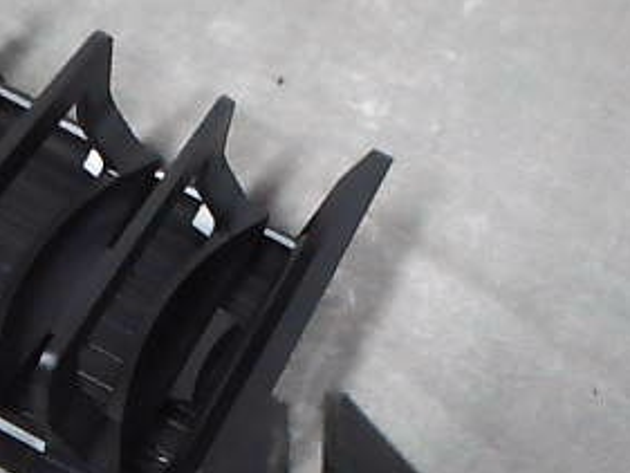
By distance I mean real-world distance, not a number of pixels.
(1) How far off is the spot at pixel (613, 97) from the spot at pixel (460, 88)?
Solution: 7.4 cm
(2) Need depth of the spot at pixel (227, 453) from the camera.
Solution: 10.5 cm
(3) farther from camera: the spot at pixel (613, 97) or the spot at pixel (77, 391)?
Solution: The spot at pixel (613, 97)
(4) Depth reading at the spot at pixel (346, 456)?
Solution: 10.4 cm
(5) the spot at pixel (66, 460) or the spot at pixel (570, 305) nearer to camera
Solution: The spot at pixel (66, 460)
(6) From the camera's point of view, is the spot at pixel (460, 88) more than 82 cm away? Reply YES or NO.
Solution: NO
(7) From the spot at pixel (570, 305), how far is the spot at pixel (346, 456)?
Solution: 30.1 cm
